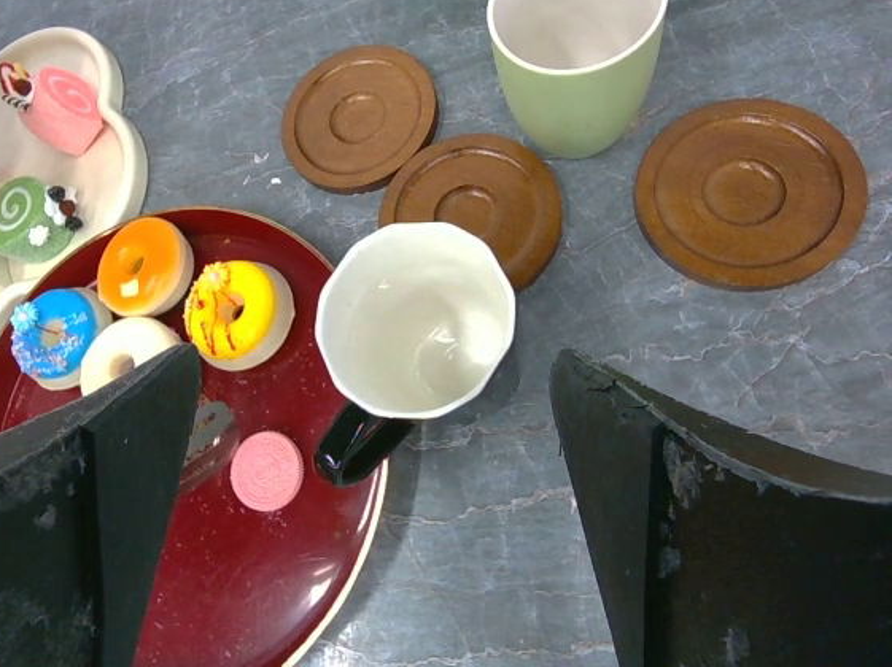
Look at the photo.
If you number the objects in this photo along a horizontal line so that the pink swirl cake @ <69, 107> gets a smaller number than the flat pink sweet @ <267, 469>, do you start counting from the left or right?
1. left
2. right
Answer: 1
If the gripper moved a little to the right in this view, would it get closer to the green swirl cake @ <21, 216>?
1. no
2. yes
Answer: 1
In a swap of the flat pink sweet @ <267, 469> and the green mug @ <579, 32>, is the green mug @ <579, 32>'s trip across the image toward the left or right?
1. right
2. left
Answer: 2
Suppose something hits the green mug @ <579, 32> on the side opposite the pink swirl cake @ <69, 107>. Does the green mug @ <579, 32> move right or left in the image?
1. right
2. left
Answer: 2
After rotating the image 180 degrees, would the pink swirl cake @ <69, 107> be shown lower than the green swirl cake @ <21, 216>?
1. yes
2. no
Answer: 1
